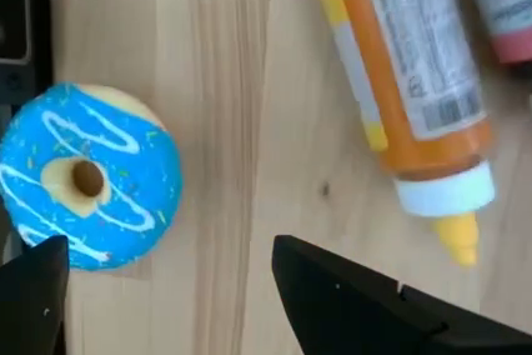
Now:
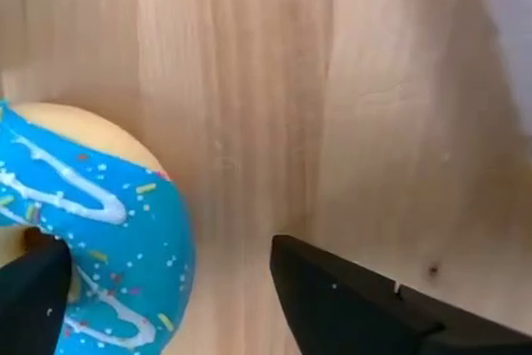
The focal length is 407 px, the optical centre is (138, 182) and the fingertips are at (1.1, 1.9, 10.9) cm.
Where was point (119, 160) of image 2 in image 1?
[136, 116]
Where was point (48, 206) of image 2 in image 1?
[94, 143]
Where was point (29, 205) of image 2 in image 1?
[83, 143]
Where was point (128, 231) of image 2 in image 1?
[140, 159]
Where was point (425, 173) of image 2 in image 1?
[320, 127]
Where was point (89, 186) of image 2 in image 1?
[119, 131]
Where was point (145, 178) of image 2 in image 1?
[151, 127]
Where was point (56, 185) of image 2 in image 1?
[100, 130]
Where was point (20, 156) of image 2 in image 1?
[80, 113]
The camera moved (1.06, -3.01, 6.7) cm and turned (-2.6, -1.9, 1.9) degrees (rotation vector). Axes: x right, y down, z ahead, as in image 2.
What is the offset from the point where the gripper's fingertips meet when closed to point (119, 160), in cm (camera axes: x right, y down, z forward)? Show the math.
Same point in image 1: (136, 116)
Lens distortion: small
Corrected for the turn = (136, 116) rotated by (2.6, 1.9, -1.9) degrees = (147, 97)
Disparity in y = 97 - 160 = -63 px
Pixels from centre = 97 - 182 = -85 px
Depth = (focal length * move down - pixels from centre * move ahead) / disparity = (407 * (-3.01) - (-85) * 6.7) / (-63) = (-1225.07 - (-569.5)) / (-63) = -655.57 / (-63) = 10.4 cm
Right of the camera = (x - centre x) * depth / focal length = (119 - 138) * 10.4 / 407 = -0.5 cm
Down from the camera = (y - centre y) * depth / focal length = (160 - 182) * 10.4 / 407 = -0.6 cm
From the fingertips = (right, down, depth) - fingertips = (-0.5, -0.6, 10.4) - (1.1, 1.9, 10.9) = (-1.6, -2.5, -0.5) cm
Between the fingers? no
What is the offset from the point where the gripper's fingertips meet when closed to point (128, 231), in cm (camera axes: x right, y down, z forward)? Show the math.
Same point in image 1: (140, 159)
Lens distortion: small
Corrected for the turn = (140, 159) rotated by (2.6, 1.9, -1.9) degrees = (152, 140)
Disparity in y = 140 - 231 = -91 px
Pixels from centre = 140 - 182 = -42 px
Depth = (focal length * move down - pixels from centre * move ahead) / disparity = (407 * (-3.01) - (-42) * 6.7) / (-91) = (-1225.07 - (-281.4)) / (-91) = -943.67 / (-91) = 10.4 cm
Right of the camera = (x - centre x) * depth / focal length = (128 - 138) * 10.4 / 407 = -0.3 cm
Down from the camera = (y - centre y) * depth / focal length = (231 - 182) * 10.4 / 407 = 1.3 cm
From the fingertips = (right, down, depth) - fingertips = (-0.3, 1.3, 10.4) - (1.1, 1.9, 10.9) = (-1.4, -0.6, -0.5) cm
Between the fingers? yes
